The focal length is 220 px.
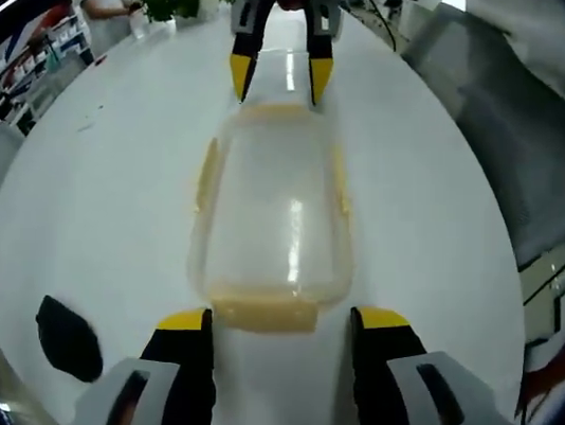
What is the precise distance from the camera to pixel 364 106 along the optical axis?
0.23 meters

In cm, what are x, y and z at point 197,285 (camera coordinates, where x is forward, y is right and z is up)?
(14.3, -5.9, -5.1)

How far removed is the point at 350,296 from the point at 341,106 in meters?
0.20

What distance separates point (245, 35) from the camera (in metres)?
0.16

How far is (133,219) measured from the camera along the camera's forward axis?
0.557 ft

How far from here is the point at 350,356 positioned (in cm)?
11.7

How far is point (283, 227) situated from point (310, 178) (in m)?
0.05

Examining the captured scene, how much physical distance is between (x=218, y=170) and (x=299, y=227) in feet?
0.29

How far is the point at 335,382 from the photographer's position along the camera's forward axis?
10.9cm

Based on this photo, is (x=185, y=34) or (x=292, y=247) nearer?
(x=292, y=247)

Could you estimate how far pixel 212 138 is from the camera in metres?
0.21

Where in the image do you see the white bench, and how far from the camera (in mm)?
(97, 183), 195 mm

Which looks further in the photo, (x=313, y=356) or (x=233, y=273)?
(x=233, y=273)

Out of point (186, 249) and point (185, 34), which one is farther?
point (185, 34)

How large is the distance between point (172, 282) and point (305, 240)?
101 millimetres

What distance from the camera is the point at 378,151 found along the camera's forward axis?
196mm

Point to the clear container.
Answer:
[271, 205]

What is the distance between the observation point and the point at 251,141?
20.5cm

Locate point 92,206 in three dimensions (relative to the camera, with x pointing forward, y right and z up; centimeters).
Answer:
(18.0, -20.8, 0.5)
